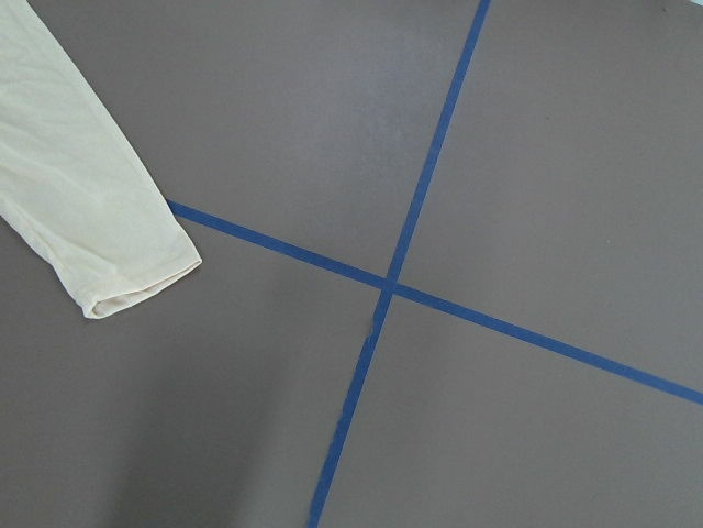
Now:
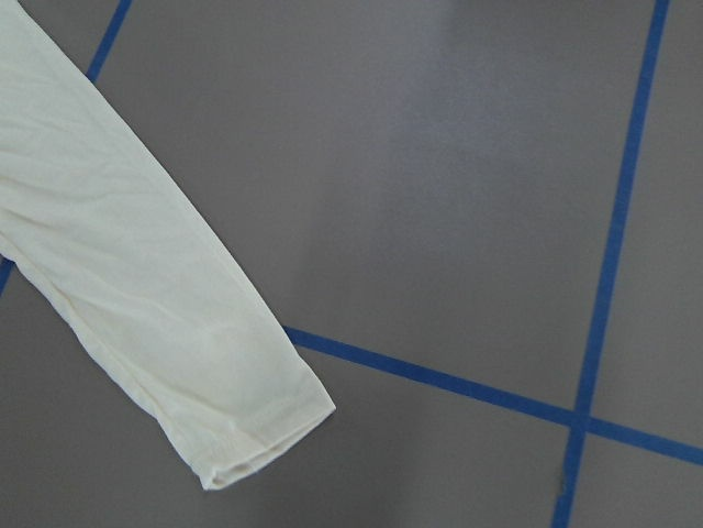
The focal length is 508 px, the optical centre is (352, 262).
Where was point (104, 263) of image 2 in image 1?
[14, 134]
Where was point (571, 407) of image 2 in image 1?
[384, 275]
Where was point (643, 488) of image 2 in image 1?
[428, 335]
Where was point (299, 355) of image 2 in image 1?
[176, 221]
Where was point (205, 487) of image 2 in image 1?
[87, 316]
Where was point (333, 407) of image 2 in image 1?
[199, 261]
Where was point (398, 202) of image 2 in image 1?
[270, 114]
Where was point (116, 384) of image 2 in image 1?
[15, 232]
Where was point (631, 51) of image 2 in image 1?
[460, 25]
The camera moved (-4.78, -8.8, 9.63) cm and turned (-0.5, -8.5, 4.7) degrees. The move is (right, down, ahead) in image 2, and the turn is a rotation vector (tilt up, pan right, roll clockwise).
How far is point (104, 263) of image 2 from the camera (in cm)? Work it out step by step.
Match in image 1: (14, 134)
Lens distortion: small
With the camera's turn undone = (14, 134) rotated by (0.5, 8.5, -4.7) degrees = (105, 163)
Shift in y = 163 - 263 = -100 px
Pixels from centre = 163 - 262 = -99 px
Depth = (focal length * move down - pixels from centre * move ahead) / shift = (508 * (-8.8) - (-99) * 9.63) / (-100) = (-4470.4 - (-953.37)) / (-100) = -3517.03 / (-100) = 35.2 cm
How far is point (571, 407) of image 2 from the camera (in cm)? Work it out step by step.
Match in image 1: (384, 275)
Lens distortion: small
With the camera's turn undone = (384, 275) rotated by (0.5, 8.5, -4.7) degrees = (462, 265)
Shift in y = 265 - 407 = -142 px
Pixels from centre = 265 - 262 = 3 px
Depth = (focal length * move down - pixels from centre * move ahead) / shift = (508 * (-8.8) - 3 * 9.63) / (-142) = (-4470.4 - 28.89) / (-142) = -4499.29 / (-142) = 31.7 cm
